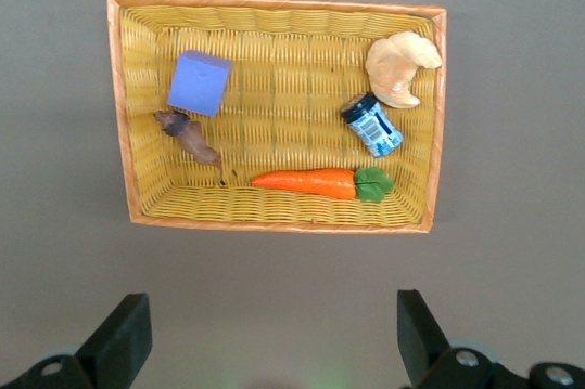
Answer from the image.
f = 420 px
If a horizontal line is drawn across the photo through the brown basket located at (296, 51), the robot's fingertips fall below it.
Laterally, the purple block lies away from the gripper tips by 11 cm to the left.
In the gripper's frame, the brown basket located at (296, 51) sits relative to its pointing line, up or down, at 14 cm up.
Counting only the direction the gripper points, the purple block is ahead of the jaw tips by 34 cm.
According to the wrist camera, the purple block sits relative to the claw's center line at 10 cm up.
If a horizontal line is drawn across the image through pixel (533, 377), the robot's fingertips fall above it.
